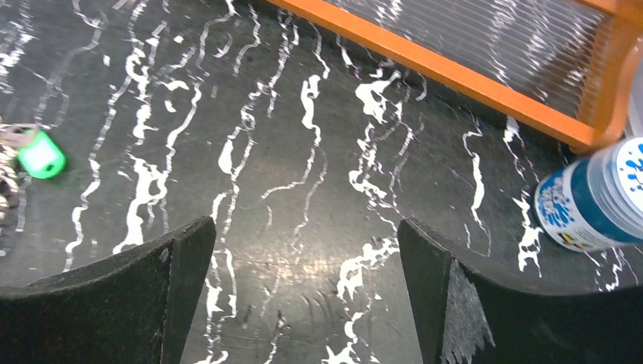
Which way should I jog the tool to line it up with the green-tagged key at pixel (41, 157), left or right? Left.
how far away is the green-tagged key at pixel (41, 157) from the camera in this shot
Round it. ~22 cm.
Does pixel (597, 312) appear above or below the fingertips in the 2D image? Below.
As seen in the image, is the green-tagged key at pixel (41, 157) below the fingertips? No.
